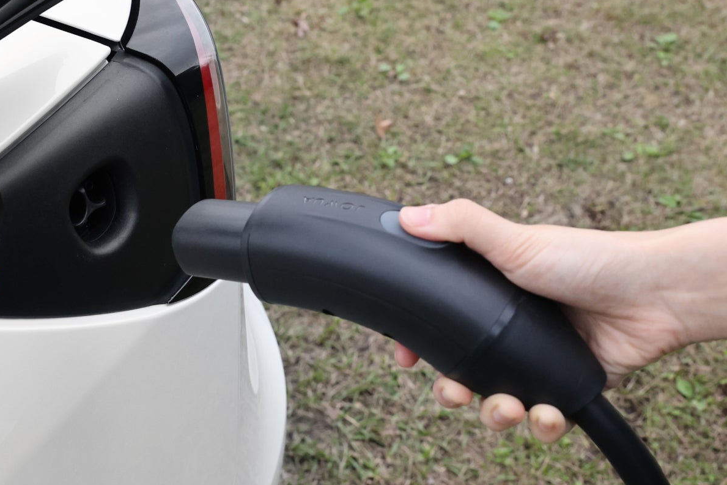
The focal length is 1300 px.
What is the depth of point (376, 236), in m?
0.61
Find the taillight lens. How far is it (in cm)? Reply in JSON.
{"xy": [209, 84], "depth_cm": 68.3}
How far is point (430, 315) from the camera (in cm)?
60.2
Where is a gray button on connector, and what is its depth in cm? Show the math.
Pixel: (399, 231)
Endpoints: (379, 216), (444, 247)
Size in the image = √((444 − 379)² + (247 − 216)²) = 72 px
Real size ≈ 3.4 cm
Distance = focal length × real size / size in the image = 1300 × 3.4 / 72 = 61.4 cm
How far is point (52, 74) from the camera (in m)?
0.62
